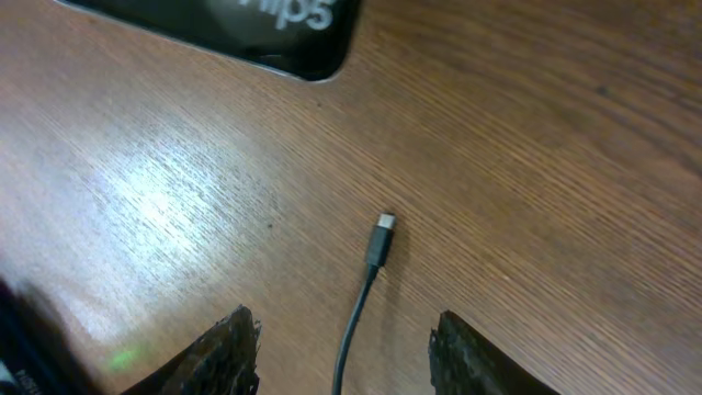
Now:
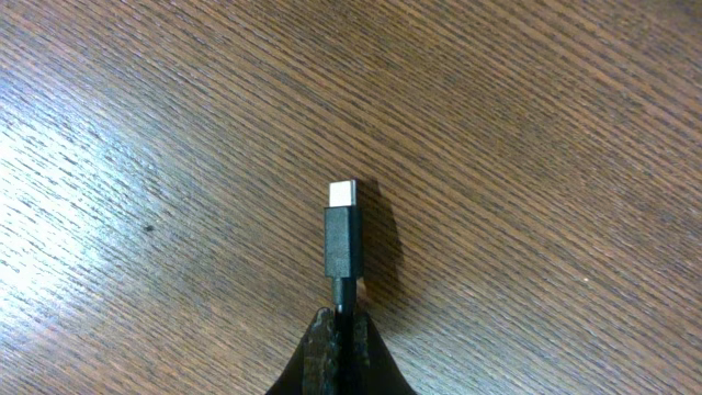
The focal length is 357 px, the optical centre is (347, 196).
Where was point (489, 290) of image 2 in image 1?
[448, 278]
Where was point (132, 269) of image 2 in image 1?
[260, 246]
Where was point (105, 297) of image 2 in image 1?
[247, 260]
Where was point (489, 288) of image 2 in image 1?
[448, 276]
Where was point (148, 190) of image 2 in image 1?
[271, 205]
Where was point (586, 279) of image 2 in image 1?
[507, 277]
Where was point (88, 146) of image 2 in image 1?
[245, 181]
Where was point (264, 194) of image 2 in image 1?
[328, 213]
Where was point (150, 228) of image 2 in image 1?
[271, 226]
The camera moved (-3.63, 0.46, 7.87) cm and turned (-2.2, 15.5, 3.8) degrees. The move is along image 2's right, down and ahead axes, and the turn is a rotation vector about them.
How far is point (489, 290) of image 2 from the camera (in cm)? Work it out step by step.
In image 1: (448, 278)
Lens distortion: small
Corrected for the turn = (448, 278) rotated by (2.2, -15.5, -3.8) degrees = (353, 257)
Disparity in x = 353 - 489 = -136 px
Pixels from centre = 353 - 347 = 6 px
Depth = (focal length × move right - pixels from centre × move ahead) / disparity = (357 × (-3.63) - 6 × 7.87) / (-136) = (-1295.91 - 47.22) / (-136) = -1343.13 / (-136) = 9.9 cm
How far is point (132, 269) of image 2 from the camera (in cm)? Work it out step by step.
In image 1: (260, 246)
Lens distortion: small
Corrected for the turn = (260, 246) rotated by (2.2, -15.5, -3.8) degrees = (152, 246)
Disparity in y = 246 - 269 = -23 px
Pixels from centre = 246 - 196 = 50 px
Depth = (focal length × move down - pixels from centre × move ahead) / disparity = (357 × 0.46 - 50 × 7.87) / (-23) = (164.22 - 393.5) / (-23) = -229.28 / (-23) = 10.0 cm
